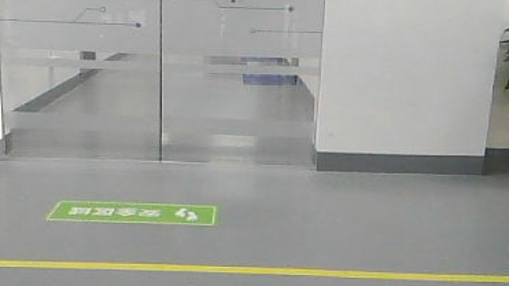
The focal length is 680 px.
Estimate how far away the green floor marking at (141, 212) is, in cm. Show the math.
Real span ≈ 73.6 cm
Opposite edges: (53, 210), (217, 215)
Span in the image = √((217 − 53)² + (215 − 210)²) = 164 px
Distance = focal length × real span ÷ span in the image = 680 × 73.6 ÷ 164 = 305.2 cm
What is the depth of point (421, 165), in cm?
377.6
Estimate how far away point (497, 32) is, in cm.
360.0
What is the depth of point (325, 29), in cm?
361.6
